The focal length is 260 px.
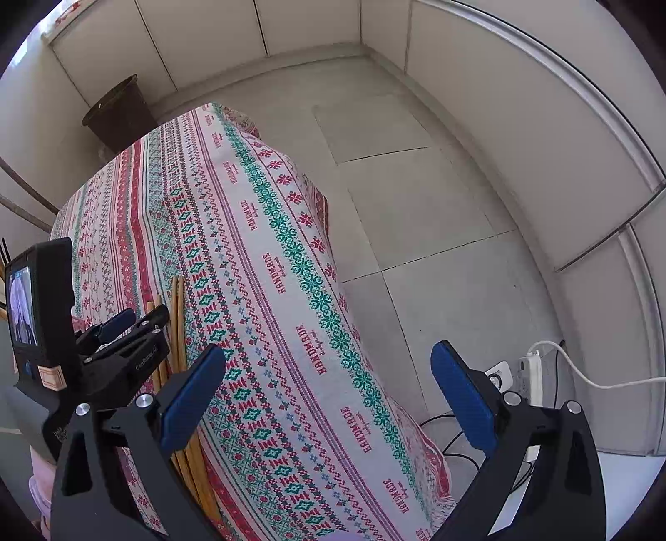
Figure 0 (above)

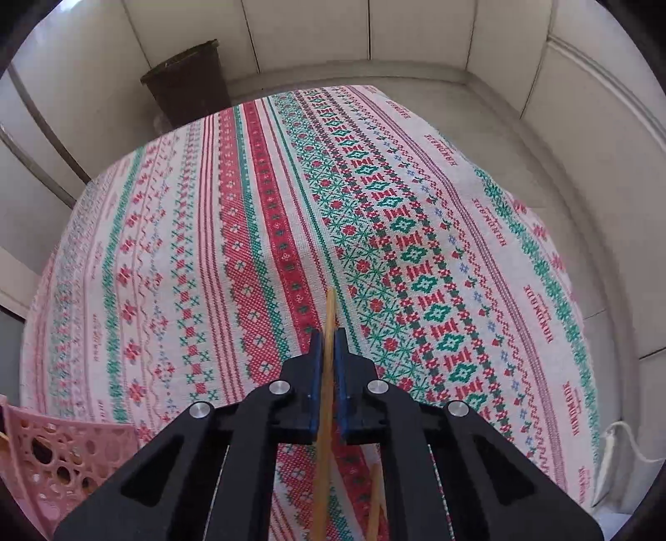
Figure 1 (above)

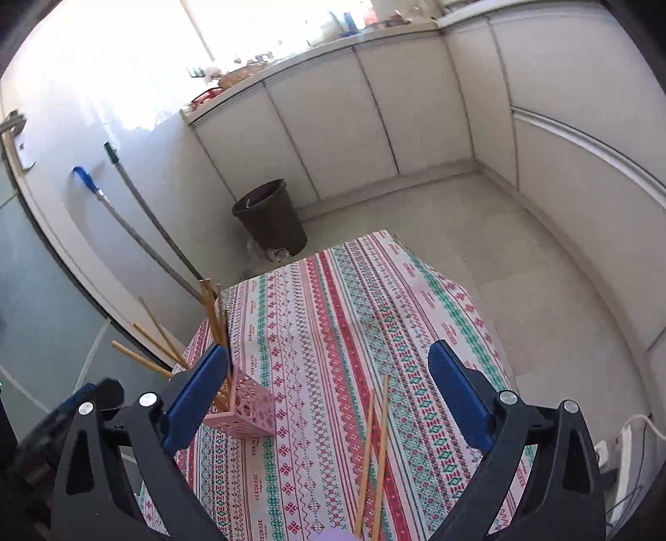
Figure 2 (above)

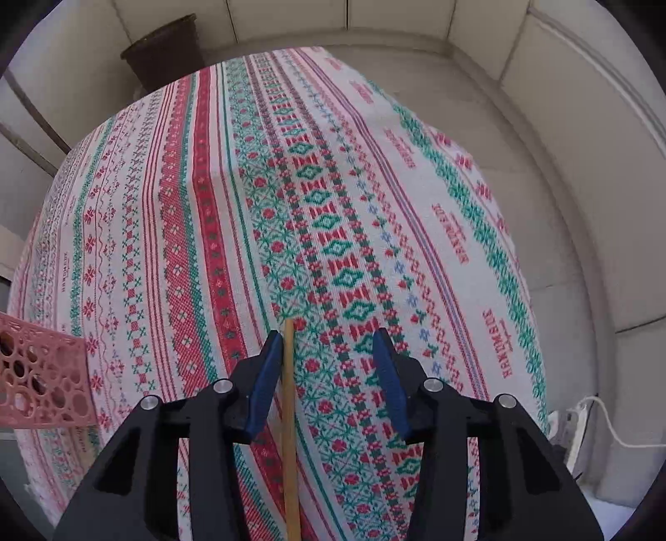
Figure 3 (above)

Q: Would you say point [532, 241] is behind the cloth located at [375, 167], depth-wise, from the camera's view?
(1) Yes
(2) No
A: (1) Yes
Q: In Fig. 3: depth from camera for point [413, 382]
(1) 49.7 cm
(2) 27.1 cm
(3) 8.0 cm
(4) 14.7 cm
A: (3) 8.0 cm
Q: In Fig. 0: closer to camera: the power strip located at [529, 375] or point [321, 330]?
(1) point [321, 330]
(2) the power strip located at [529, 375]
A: (1) point [321, 330]
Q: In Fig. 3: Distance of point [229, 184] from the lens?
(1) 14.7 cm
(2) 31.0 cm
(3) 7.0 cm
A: (1) 14.7 cm
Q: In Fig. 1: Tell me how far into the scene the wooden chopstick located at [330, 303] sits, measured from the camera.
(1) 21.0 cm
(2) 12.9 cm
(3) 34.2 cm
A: (2) 12.9 cm
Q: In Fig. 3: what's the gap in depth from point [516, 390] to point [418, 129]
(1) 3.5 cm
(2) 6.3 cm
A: (2) 6.3 cm
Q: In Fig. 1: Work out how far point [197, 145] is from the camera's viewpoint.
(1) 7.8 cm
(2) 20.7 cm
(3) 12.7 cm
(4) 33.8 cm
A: (2) 20.7 cm
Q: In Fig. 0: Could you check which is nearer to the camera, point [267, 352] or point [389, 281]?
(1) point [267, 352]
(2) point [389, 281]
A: (1) point [267, 352]
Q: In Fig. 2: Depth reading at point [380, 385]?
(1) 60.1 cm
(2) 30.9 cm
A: (2) 30.9 cm
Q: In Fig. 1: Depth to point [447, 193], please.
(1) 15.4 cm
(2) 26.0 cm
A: (1) 15.4 cm
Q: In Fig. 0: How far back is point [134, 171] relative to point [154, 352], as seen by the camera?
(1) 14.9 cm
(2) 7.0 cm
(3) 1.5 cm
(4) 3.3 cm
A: (1) 14.9 cm
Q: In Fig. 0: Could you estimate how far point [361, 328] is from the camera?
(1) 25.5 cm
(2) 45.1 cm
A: (2) 45.1 cm
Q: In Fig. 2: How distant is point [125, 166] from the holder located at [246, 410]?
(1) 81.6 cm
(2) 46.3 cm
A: (1) 81.6 cm
